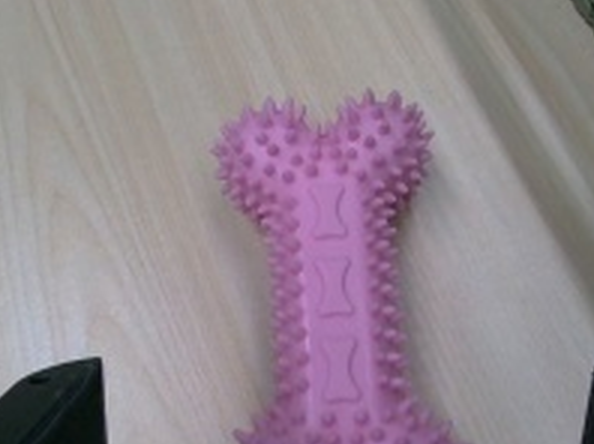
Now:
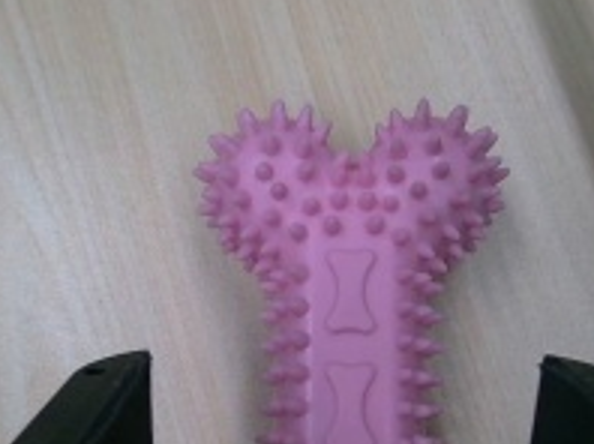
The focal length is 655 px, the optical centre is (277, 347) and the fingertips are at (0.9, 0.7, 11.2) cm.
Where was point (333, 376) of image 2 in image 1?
[320, 267]
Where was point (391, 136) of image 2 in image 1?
[348, 112]
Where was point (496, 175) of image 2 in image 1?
[424, 134]
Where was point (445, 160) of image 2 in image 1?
[386, 123]
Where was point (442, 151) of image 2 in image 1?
[384, 117]
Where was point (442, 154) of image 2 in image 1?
[384, 119]
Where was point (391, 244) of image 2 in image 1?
[354, 179]
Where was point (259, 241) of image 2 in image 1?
[260, 187]
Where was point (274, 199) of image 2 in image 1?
[270, 156]
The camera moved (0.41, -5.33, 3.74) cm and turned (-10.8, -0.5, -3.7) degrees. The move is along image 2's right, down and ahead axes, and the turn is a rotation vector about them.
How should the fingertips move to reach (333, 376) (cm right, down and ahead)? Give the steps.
Match in image 1: (320, 267)
Lens distortion: small
Without the rotation = (320, 267) rotated by (10.8, 0.5, 3.7) degrees = (337, 140)
Disparity in y = 140 - 376 = -236 px
Pixels from centre = 140 - 347 = -207 px
Depth = (focal length · move down - pixels from centre · move ahead) / disparity = (655 · (-5.33) - (-207) · 3.74) / (-236) = (-3491.15 - (-774.18)) / (-236) = -2716.97 / (-236) = 11.5 cm
Right of the camera = (x - centre x) · depth / focal length = (333 - 277) · 11.5 / 655 = 1.0 cm
Down from the camera = (y - centre y) · depth / focal length = (376 - 347) · 11.5 / 655 = 0.5 cm
From the fingertips = (right, down, depth) - fingertips = (1.0, 0.5, 11.5) - (0.9, 0.7, 11.2) = (0.1, -0.2, 0.3) cm
Would closing now pinch that exact spot? yes
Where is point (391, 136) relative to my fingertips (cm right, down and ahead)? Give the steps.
Match in image 1: (348, 112)
Lens distortion: small
Without the rotation = (348, 112) rotated by (10.8, 0.5, 3.7) degrees = (381, -34)
Disparity in y = -34 - 136 = -170 px
Pixels from centre = -34 - 347 = -381 px
Depth = (focal length · move down - pixels from centre · move ahead) / disparity = (655 · (-5.33) - (-381) · 3.74) / (-170) = (-3491.15 - (-1424.94)) / (-170) = -2066.21 / (-170) = 12.2 cm
Right of the camera = (x - centre x) · depth / focal length = (391 - 277) · 12.2 / 655 = 2.1 cm
Down from the camera = (y - centre y) · depth / focal length = (136 - 347) · 12.2 / 655 = -3.9 cm
From the fingertips = (right, down, depth) - fingertips = (2.1, -3.9, 12.2) - (0.9, 0.7, 11.2) = (1.2, -4.6, 1.0) cm
Would closing now pinch that exact spot? no
